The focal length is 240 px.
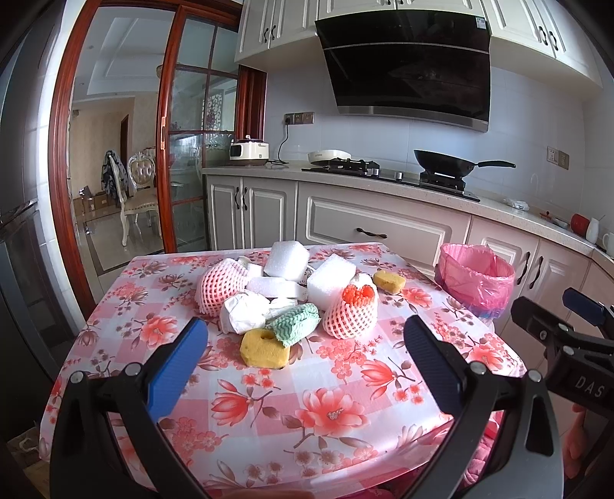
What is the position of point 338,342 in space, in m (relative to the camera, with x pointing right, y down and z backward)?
(0.052, 0.142, -0.355)

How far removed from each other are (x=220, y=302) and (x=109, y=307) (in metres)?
0.277

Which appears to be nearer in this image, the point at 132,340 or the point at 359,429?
the point at 359,429

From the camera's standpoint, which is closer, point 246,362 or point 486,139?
point 246,362

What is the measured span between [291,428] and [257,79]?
213.6 centimetres

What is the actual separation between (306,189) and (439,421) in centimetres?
96.5

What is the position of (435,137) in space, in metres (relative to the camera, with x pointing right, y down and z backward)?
(0.730, -0.647, -1.074)

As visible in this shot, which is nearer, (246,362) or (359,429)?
(359,429)

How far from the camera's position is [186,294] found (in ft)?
1.455

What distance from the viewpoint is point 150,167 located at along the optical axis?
117.45 inches

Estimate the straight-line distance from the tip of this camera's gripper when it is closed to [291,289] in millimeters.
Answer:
288

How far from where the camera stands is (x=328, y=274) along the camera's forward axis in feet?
1.340

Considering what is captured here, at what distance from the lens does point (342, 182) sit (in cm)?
88.5

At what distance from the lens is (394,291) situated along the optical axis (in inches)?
18.67

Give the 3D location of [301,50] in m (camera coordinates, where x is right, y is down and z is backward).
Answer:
(-0.027, -1.264, -1.076)

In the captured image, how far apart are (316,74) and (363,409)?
1820mm

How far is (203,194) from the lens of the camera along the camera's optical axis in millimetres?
1621

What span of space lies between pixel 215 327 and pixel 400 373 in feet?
0.993

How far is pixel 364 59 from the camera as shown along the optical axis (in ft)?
2.998

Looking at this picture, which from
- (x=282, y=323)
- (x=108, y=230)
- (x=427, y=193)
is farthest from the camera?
(x=108, y=230)

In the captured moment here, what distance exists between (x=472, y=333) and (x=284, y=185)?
96.6 centimetres

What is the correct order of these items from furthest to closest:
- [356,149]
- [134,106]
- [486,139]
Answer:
[134,106] → [356,149] → [486,139]

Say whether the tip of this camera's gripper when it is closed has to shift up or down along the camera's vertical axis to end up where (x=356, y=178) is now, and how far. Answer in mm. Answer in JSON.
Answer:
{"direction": "up", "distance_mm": 311}

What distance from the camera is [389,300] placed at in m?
0.466

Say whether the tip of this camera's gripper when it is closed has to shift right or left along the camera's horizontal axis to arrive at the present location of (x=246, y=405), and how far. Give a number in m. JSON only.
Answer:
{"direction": "left", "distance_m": 0.072}

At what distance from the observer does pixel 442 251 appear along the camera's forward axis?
0.544m

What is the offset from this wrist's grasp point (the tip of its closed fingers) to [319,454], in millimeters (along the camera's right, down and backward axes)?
(14, 181, -53)
